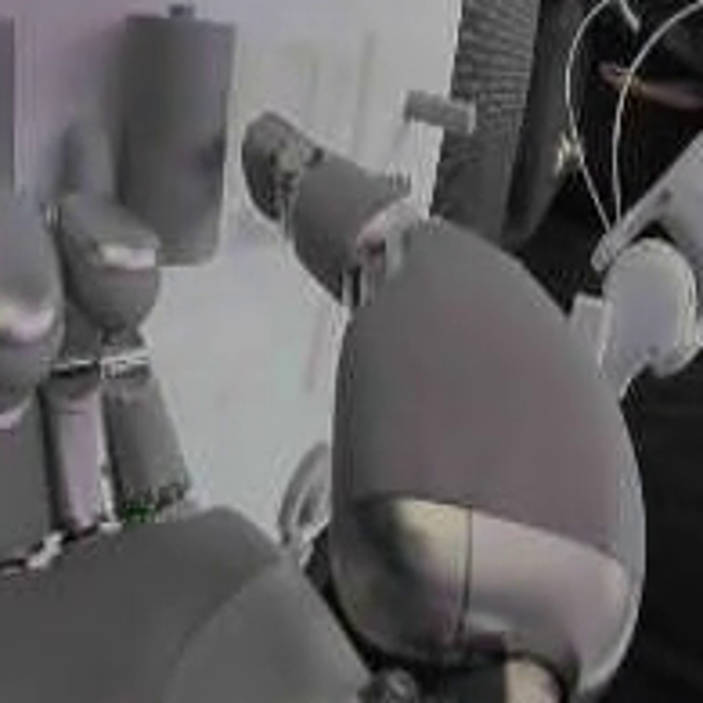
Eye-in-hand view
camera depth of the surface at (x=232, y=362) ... 0.226 m
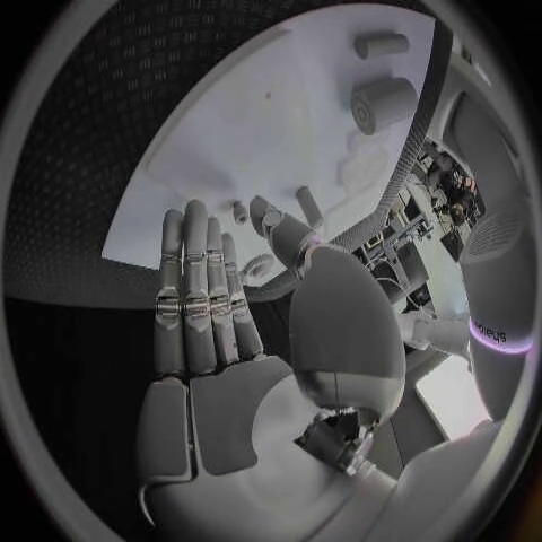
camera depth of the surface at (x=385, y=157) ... 0.171 m
